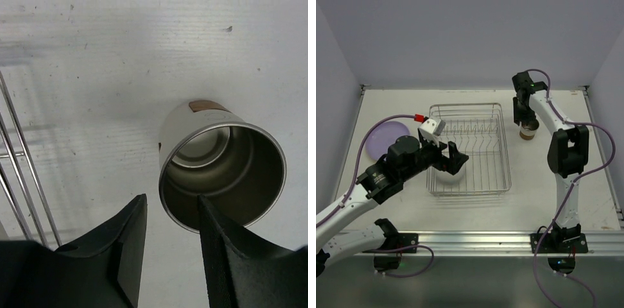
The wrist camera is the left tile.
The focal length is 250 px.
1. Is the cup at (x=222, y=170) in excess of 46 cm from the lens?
No
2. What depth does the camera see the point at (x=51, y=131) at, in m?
0.215 m from the camera.
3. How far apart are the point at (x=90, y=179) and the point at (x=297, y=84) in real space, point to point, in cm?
Looks like 20.2 cm.
